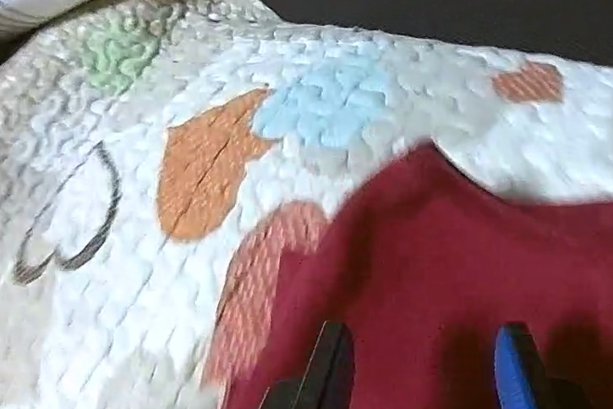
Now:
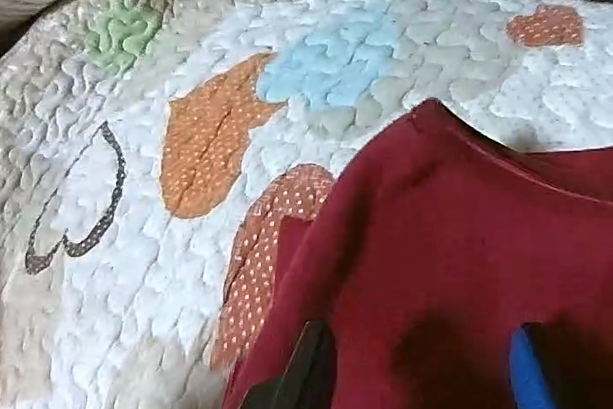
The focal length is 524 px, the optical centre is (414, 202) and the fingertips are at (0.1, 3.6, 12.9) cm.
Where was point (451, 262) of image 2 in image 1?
[442, 297]
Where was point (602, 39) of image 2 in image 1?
[579, 97]
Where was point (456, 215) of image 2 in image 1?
[446, 252]
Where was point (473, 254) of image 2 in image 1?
[461, 290]
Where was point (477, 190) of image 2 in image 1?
[465, 229]
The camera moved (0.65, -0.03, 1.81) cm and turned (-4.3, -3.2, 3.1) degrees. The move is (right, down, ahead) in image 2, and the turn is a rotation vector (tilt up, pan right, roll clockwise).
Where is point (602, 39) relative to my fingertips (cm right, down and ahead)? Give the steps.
Match in image 1: (579, 97)
Lens distortion: too large to triangulate
Depth by eye ~ 21.8 cm
Right of the camera ~ 8.5 cm
Down from the camera ~ -7.4 cm
Offset = (right, down, depth) - fingertips = (8.5, -7.4, 21.8) - (0.1, 3.6, 12.9) = (8.4, -11.0, 8.9) cm
Between the fingers? no
